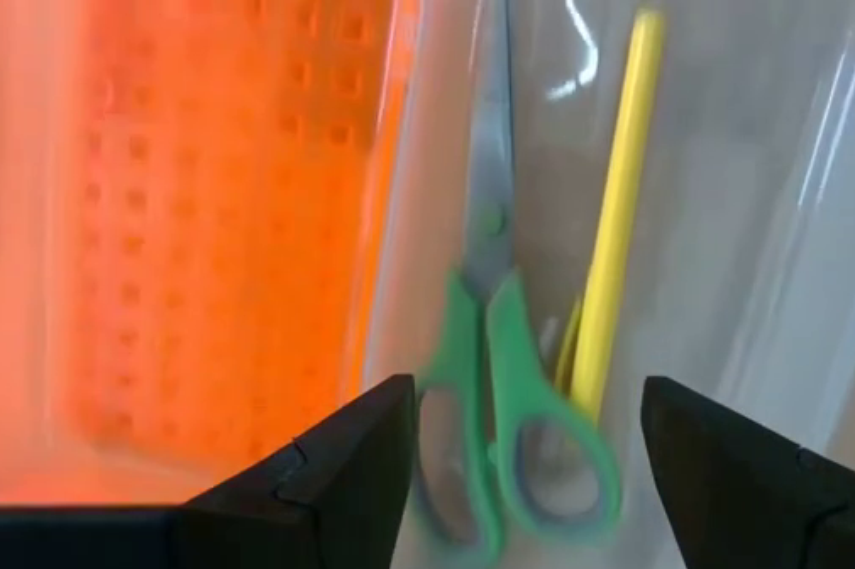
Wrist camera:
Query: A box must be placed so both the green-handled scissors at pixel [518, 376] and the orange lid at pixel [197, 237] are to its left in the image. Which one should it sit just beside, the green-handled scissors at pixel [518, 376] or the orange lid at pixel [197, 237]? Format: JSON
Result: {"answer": "the green-handled scissors"}
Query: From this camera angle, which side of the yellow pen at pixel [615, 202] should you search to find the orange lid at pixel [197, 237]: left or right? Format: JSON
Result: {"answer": "left"}
